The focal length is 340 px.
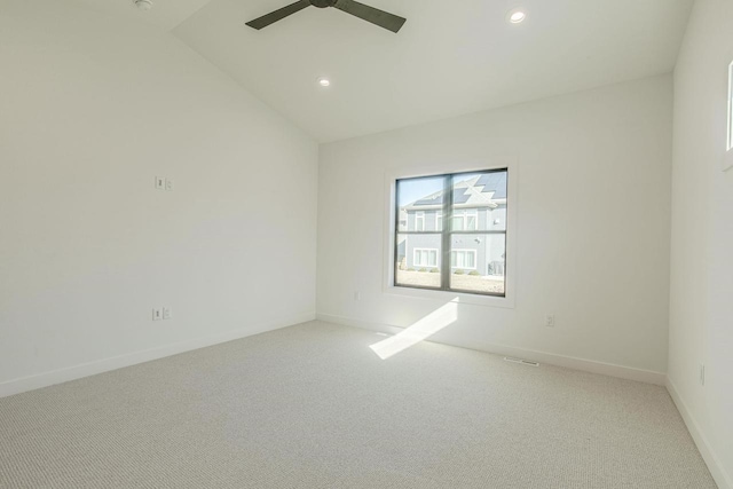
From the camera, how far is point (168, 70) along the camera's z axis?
336 centimetres

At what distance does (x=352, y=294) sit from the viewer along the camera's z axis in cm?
468

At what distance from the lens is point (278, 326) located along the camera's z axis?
4496mm

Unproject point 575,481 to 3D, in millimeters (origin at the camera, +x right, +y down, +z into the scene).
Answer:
(996, 1130, 1617)

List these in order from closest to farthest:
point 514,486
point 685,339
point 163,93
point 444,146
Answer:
point 514,486 < point 685,339 < point 163,93 < point 444,146

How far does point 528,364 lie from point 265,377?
2.44 meters

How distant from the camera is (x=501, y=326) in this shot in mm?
3531

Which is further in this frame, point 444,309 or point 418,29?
point 444,309

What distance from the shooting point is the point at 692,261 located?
2166 millimetres

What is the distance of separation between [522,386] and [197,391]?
254 centimetres

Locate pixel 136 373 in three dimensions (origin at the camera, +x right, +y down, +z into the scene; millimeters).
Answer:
(-1956, 1103, 2891)

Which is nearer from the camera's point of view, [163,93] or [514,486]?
[514,486]

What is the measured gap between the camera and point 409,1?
260 centimetres

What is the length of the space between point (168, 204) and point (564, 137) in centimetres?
389

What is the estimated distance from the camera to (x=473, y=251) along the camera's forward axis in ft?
12.8

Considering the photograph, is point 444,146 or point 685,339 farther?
point 444,146

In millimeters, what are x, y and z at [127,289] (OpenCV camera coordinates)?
(-2165, 405, 3076)

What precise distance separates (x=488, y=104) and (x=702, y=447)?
313 cm

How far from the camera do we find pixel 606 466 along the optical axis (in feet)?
5.69

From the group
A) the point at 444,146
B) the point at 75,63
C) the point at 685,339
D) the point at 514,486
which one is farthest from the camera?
the point at 444,146

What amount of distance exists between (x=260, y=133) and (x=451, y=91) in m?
2.33

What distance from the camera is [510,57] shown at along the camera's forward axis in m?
2.91

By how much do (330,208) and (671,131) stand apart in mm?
3719
